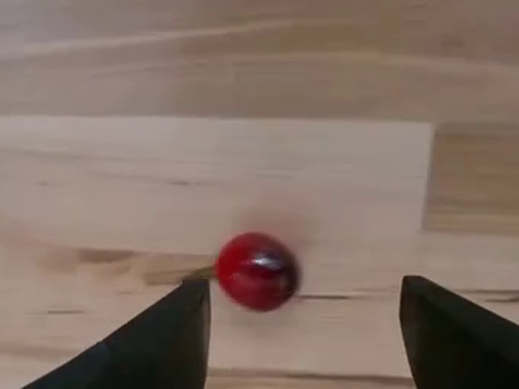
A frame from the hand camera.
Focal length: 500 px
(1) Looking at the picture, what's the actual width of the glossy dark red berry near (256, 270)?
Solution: 0.024 m.
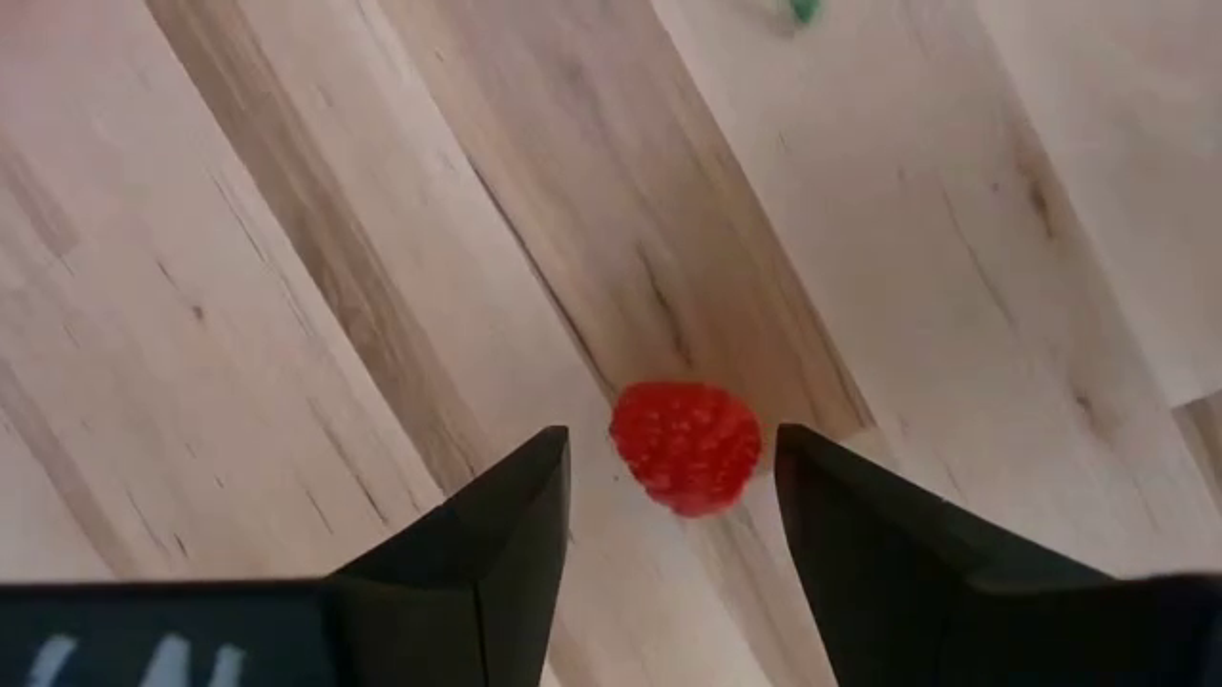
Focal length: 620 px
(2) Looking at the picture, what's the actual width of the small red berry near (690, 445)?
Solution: 0.027 m.
